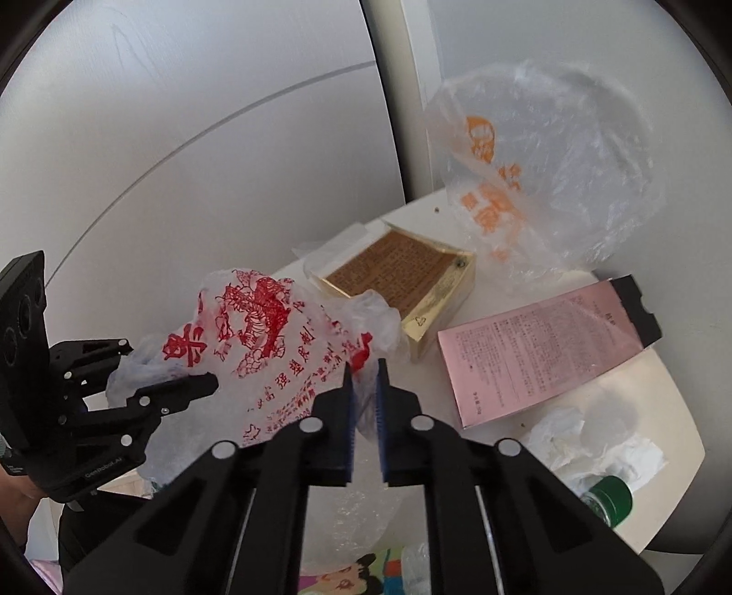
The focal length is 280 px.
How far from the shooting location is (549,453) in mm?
111

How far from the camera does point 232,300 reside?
5.39 inches

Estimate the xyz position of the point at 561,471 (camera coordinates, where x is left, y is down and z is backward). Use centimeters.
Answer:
(-10.7, 8.8, -10.3)

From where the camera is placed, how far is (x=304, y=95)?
0.23 meters

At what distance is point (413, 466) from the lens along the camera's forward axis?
0.211 ft

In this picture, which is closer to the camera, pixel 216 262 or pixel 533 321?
pixel 533 321

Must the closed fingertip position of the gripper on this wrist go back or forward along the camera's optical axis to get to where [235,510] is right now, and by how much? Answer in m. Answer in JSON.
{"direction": "back", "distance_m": 0.078}

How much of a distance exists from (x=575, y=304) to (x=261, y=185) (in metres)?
0.31

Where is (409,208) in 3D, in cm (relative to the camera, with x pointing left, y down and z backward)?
(-4.1, -8.7, -23.5)

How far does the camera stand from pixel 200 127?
0.662ft

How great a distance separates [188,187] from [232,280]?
0.20 meters

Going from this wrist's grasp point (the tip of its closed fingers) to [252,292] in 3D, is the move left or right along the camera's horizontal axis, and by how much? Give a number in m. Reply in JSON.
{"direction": "left", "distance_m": 0.057}

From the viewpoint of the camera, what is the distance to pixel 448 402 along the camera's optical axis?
0.469ft

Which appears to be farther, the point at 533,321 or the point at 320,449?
the point at 533,321

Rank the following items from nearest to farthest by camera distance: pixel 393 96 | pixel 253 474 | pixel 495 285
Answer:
pixel 253 474
pixel 495 285
pixel 393 96

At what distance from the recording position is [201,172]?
0.778 ft

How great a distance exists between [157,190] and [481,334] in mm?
326

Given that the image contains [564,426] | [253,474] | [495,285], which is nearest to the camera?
[253,474]

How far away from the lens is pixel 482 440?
0.13m

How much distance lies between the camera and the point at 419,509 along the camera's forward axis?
11.5cm

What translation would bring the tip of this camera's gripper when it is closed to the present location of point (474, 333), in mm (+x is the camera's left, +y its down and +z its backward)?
(-54, -23, -2)

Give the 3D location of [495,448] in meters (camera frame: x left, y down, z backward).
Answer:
(-0.036, 0.038, -0.063)

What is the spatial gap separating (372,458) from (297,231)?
0.29 meters

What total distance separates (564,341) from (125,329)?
0.50 m

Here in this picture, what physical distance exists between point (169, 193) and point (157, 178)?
2.5cm

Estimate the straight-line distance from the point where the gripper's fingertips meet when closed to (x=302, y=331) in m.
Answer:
0.04

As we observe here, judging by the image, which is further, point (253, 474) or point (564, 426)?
point (564, 426)
